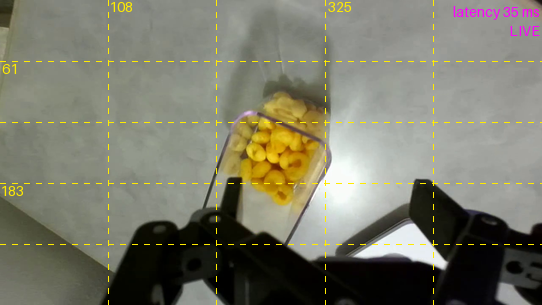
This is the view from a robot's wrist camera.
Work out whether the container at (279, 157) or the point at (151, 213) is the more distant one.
It's the point at (151, 213).

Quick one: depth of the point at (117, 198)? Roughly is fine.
Approximately 0.57 meters.

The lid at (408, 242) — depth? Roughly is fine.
0.48 meters or so.

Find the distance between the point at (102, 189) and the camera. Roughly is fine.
It's 0.58 meters away.

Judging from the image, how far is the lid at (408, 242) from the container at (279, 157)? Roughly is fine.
Roughly 0.25 meters.

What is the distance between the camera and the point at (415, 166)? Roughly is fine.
0.43 meters.

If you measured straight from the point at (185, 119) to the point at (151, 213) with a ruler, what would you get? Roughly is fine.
0.21 meters or so.

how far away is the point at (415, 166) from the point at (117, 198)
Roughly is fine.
Close to 0.51 meters.

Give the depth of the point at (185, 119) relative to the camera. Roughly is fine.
Approximately 0.48 meters.

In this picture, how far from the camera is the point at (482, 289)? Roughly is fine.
0.07 meters from the camera.

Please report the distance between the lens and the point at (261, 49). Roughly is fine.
Its depth is about 0.42 meters.

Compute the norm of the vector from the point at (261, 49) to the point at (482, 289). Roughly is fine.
Best guess: 0.39 meters.

